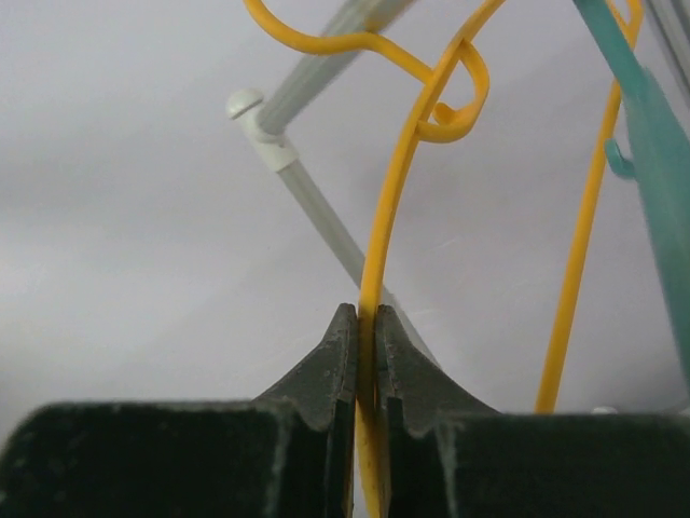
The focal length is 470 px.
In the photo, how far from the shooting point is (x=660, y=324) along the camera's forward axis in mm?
569

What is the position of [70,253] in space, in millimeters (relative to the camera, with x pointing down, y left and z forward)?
(-7, 325, 571)

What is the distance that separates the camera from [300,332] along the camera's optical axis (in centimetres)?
59.5

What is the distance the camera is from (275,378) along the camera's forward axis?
61.5cm

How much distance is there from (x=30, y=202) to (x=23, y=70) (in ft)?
0.468

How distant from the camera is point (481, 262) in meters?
0.560

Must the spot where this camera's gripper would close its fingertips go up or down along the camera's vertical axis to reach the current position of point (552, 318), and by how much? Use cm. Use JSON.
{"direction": "down", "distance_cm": 6.0}

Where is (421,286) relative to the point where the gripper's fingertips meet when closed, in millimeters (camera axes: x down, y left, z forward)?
(17, -87, 422)

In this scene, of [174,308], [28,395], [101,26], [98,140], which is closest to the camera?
[101,26]

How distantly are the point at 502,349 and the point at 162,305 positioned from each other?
0.435 metres

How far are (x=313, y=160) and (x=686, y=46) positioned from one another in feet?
1.354

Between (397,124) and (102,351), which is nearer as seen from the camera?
(397,124)

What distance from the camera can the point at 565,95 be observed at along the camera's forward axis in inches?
19.68

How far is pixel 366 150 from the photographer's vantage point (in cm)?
52.5

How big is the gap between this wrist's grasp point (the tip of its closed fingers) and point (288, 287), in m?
0.435

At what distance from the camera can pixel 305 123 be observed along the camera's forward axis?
51.9 centimetres

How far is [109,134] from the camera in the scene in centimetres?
52.8

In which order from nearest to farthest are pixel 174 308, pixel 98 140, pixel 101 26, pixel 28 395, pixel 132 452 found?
pixel 132 452
pixel 101 26
pixel 98 140
pixel 174 308
pixel 28 395

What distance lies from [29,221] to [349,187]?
0.376 m

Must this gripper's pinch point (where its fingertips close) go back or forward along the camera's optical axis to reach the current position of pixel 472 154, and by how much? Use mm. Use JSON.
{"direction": "forward", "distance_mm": 374}

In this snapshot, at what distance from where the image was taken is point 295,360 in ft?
1.992

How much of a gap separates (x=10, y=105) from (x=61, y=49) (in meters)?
0.086

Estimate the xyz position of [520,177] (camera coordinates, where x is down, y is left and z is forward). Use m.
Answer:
(-0.095, -0.204, 0.528)

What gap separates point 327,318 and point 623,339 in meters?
0.385

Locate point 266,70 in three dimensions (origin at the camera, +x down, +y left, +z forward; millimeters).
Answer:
(-201, 83, 503)

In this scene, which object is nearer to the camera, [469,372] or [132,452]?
[132,452]

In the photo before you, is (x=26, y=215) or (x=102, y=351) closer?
(x=26, y=215)
